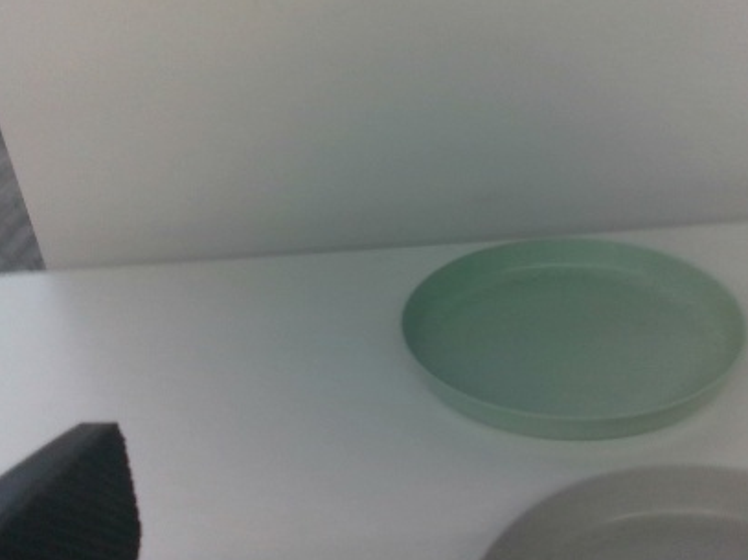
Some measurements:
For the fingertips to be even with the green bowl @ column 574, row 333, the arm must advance 33.9 cm.
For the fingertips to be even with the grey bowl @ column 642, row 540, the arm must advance 18.0 cm.
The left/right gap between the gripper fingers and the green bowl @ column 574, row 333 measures 8.5 cm to the right.
